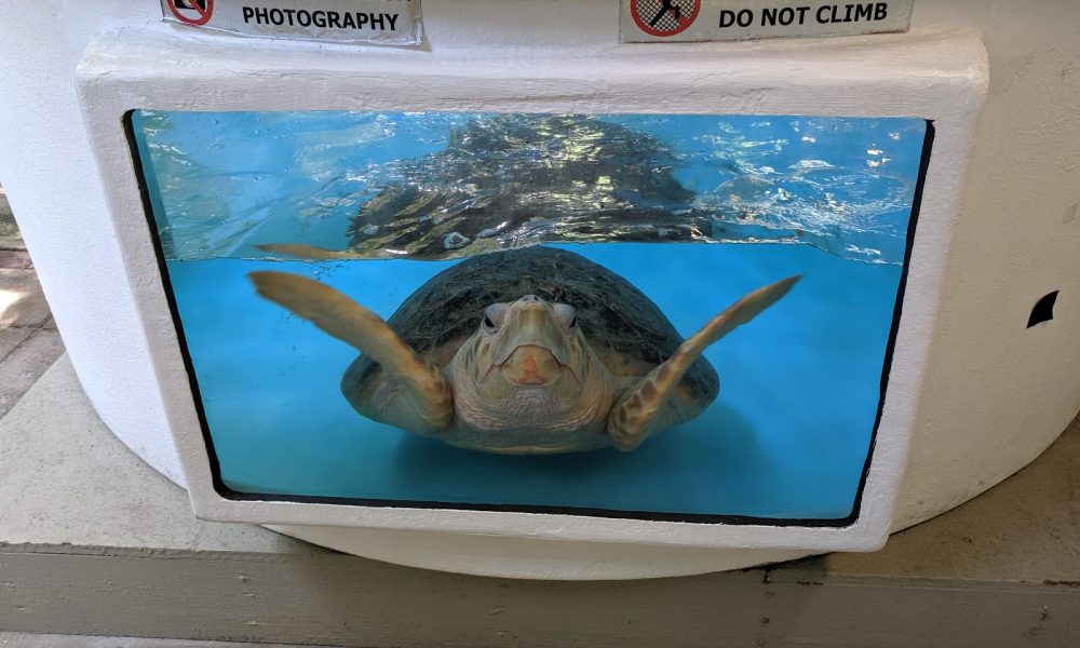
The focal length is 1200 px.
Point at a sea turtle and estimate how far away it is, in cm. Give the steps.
Position in the image: (523, 351)
Edges: (259, 291), (709, 364)
Span in the image = sqrt((709 - 259)^2 + (364 - 291)^2) = 456 px
Actual span: about 78.0 cm
Distance from the camera = focal length * actual span / span in the image = 1200 * 78.0 / 456 = 205.3 cm
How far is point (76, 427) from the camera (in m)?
2.59
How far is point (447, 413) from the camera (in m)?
2.08
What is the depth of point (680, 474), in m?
2.09
